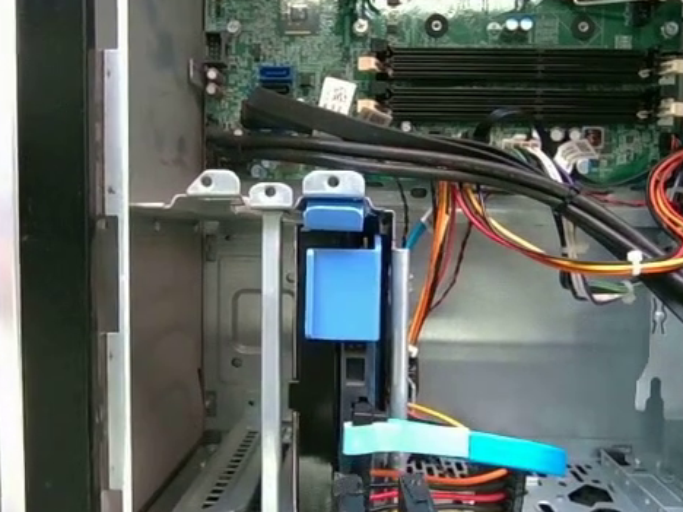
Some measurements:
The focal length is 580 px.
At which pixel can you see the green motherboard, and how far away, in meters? <521, 2>, 0.30 meters
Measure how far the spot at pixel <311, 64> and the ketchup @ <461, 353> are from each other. No ketchup in this image.
